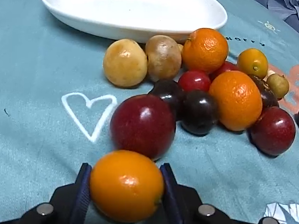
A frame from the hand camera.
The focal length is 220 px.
the small orange fruit @ [126, 187] measured width (millimetres) = 36
the small orange fruit @ [126, 187] distance to camera (millimetres) = 93
camera range to the empty white oval plate @ [132, 5] (millimetres) = 295
